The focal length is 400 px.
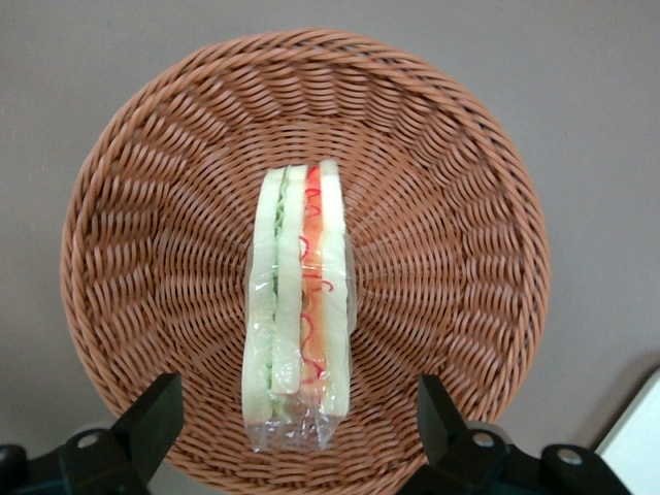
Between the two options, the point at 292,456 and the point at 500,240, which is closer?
the point at 500,240

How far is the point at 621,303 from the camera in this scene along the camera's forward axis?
0.296m

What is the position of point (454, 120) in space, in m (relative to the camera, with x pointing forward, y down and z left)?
(0.225, -0.075, -0.069)

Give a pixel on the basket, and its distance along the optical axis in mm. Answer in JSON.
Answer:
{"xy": [124, 186], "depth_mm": 246}

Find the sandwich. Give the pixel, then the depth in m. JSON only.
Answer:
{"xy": [298, 308], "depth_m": 0.193}

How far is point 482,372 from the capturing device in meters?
0.257

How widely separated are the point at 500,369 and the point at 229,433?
189 mm

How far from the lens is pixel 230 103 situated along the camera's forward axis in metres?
0.244

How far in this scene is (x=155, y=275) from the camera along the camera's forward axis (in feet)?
0.933

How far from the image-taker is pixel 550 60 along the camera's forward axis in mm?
270

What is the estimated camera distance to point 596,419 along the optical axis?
31.0 centimetres

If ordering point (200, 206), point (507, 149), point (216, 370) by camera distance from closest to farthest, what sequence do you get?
point (507, 149) → point (200, 206) → point (216, 370)

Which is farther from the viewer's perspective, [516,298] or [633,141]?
[633,141]

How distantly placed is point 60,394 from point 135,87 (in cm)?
24.0

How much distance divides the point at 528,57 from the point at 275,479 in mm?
334

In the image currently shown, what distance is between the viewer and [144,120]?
0.747 ft

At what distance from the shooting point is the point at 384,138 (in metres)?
0.268

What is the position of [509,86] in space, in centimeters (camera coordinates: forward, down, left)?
(27.2, -11.4, -12.1)

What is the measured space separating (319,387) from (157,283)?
167mm
